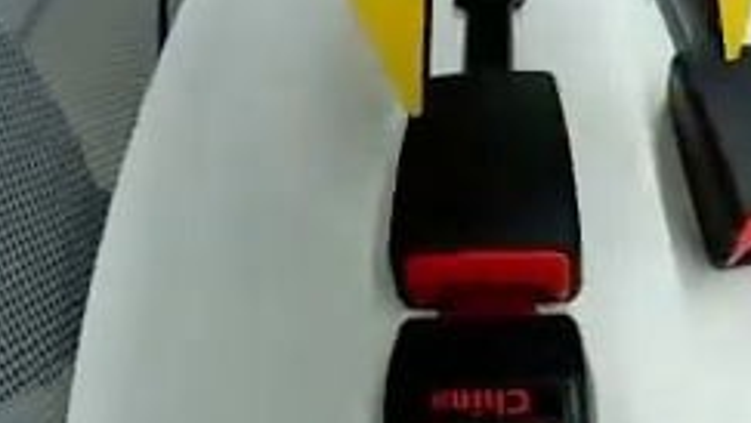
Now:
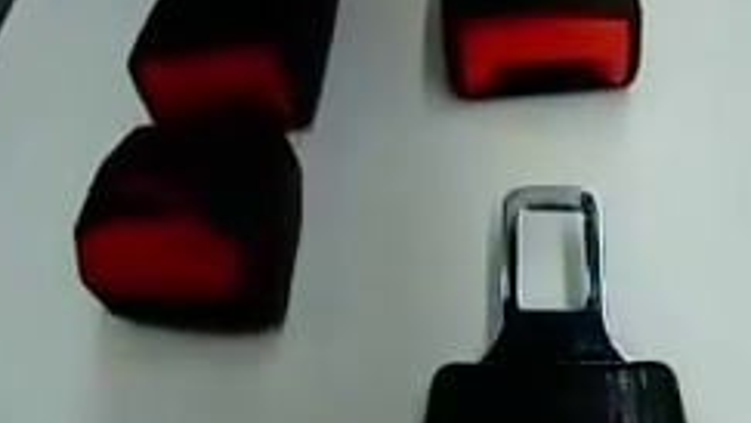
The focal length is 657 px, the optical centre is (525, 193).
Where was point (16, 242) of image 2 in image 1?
[209, 406]
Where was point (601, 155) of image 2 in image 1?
out of view
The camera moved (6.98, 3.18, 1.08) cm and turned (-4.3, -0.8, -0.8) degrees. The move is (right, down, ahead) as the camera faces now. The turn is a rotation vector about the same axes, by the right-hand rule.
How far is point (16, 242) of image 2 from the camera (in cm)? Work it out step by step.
In image 1: (209, 406)
Lens distortion: too large to triangulate
Depth ≈ 15.9 cm
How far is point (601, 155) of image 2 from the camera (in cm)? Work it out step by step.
In image 1: out of view, so can't triangulate
Depth ≈ 17.4 cm
